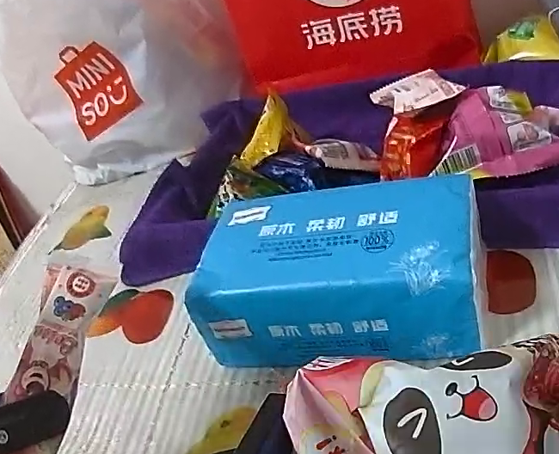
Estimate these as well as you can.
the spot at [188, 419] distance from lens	29 centimetres
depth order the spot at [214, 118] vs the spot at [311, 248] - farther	The spot at [214, 118]
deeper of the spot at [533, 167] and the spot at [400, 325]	The spot at [533, 167]
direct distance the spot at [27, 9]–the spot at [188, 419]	41 centimetres
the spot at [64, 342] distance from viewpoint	21 centimetres
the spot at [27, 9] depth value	45 centimetres
